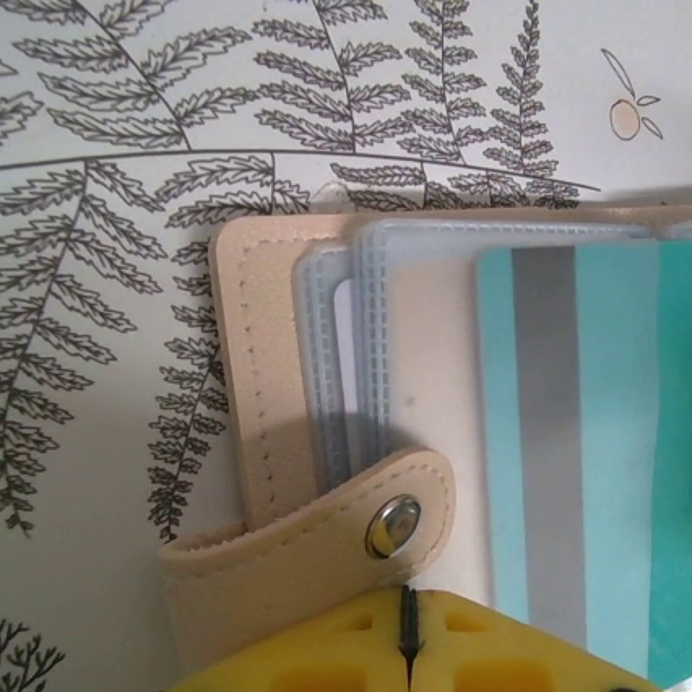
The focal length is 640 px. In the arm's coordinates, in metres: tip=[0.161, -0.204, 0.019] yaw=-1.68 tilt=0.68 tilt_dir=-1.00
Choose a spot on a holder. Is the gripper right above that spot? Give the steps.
Holder: pixel (260, 309)
Going straight down, the gripper lands at: (377, 603)
Error right in the picture: about -0.019 m
Error up in the picture: about 0.046 m
Picture right, in the arm's axes = (cos(yaw), sin(yaw)) = (cos(-1.68), sin(-1.68)) = (-0.109, -0.994)
Picture up, in the arm's axes = (-sin(yaw), cos(yaw)) = (0.994, -0.109)
Move = error right * picture right + error up * picture up = -0.019 * (-0.109, -0.994) + 0.046 * (0.994, -0.109) = (0.048, 0.014) m
Target = tip + move = (0.161, -0.204) + (0.048, 0.014) = (0.209, -0.190) m
Length of the move = sqrt(0.048^2 + 0.014^2) = 0.050 m
Lined up (within 0.02 m)? 0.050 >= 0.02, so no
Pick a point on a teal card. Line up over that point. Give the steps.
Teal card: pixel (603, 437)
Going straight down, the gripper lands at: (377, 603)
Error right in the picture: about 0.041 m
Error up in the picture: about 0.025 m
Picture right, in the arm's axes = (cos(yaw), sin(yaw)) = (cos(-1.68), sin(-1.68)) = (-0.109, -0.994)
Picture up, in the arm's axes = (-sin(yaw), cos(yaw)) = (0.994, -0.109)
Move = error right * picture right + error up * picture up = 0.041 * (-0.109, -0.994) + 0.025 * (0.994, -0.109) = (0.020, -0.043) m
Target = tip + move = (0.161, -0.204) + (0.020, -0.043) = (0.181, -0.247) m
Length of the move = sqrt(0.020^2 + (-0.043)^2) = 0.047 m
Lined up before moving (within 0.02 m)? 0.047 >= 0.02, so no
